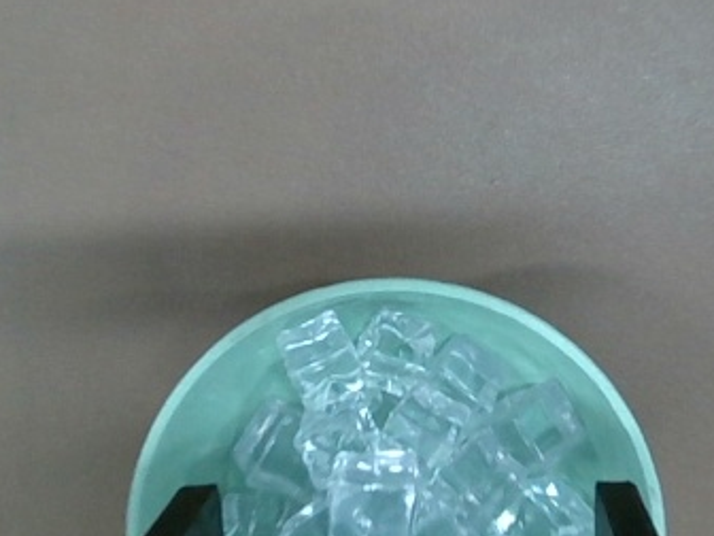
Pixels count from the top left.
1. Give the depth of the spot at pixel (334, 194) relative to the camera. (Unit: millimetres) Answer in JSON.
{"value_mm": 256}
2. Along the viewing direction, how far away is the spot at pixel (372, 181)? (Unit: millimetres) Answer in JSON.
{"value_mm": 254}
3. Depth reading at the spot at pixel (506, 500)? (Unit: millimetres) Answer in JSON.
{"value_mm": 230}
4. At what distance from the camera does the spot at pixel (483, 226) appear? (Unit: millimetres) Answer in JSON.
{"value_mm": 251}
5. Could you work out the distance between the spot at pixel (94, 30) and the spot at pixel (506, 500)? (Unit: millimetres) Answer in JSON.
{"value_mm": 186}
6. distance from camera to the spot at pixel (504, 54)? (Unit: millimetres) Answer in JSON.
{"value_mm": 244}
